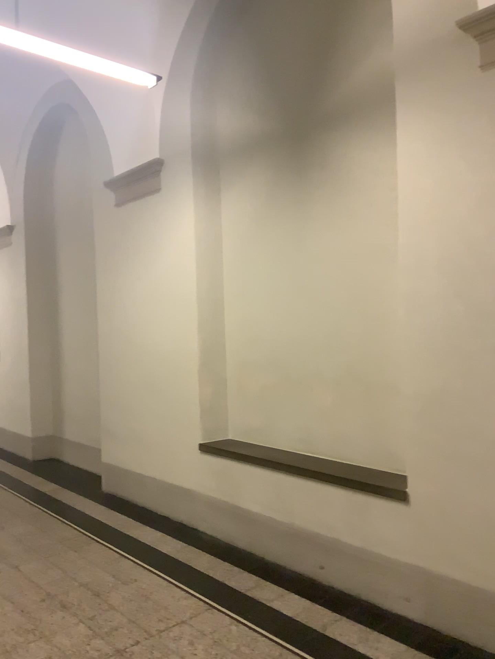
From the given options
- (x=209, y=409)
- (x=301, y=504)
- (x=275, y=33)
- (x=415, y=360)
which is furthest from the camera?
(x=209, y=409)

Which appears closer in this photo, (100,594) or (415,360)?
(415,360)

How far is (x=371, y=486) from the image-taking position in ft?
10.2

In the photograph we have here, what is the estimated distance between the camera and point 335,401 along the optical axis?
3.64 meters

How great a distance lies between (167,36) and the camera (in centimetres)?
438

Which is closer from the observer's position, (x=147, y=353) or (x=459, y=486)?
(x=459, y=486)

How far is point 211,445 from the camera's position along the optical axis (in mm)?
4223

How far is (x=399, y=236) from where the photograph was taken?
9.68 ft

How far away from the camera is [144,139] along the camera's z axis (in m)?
4.84

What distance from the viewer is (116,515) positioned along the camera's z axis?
4645 mm

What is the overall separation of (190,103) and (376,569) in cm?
360

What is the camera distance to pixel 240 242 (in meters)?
4.31

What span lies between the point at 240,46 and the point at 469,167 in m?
2.39

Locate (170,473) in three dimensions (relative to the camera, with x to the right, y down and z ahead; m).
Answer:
(-0.65, 1.29, 4.64)

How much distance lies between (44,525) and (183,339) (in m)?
1.88

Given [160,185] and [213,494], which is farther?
[160,185]

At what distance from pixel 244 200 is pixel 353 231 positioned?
3.58 feet

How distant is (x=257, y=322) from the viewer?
13.7 ft

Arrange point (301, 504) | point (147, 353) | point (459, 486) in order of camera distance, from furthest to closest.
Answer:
1. point (147, 353)
2. point (301, 504)
3. point (459, 486)

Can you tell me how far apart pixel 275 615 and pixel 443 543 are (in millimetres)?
985

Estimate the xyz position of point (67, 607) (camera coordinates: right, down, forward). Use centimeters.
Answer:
(-102, 162, 311)

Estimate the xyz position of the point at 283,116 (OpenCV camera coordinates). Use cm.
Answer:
(27, -148, 392)

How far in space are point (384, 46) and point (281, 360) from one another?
7.05 feet
